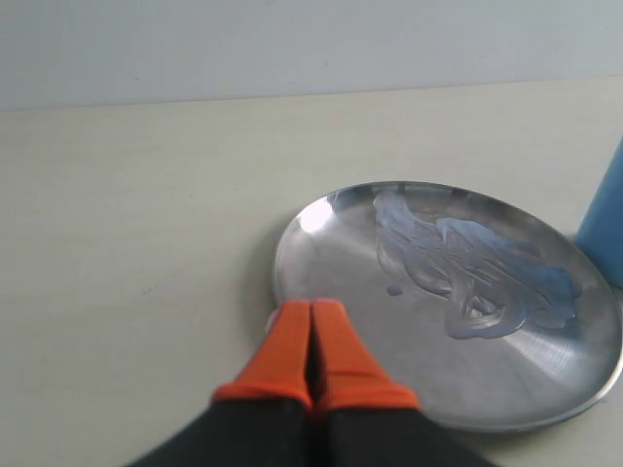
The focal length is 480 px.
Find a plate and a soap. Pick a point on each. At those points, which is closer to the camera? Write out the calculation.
Plate: pixel (526, 380), depth ≈ 30.6 cm
Soap: pixel (467, 268), depth ≈ 39.2 cm
Comparison: 30.6 < 39.2
Closer to the camera: plate
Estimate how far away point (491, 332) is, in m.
0.34
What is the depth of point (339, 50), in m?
0.66
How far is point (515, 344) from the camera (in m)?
0.33
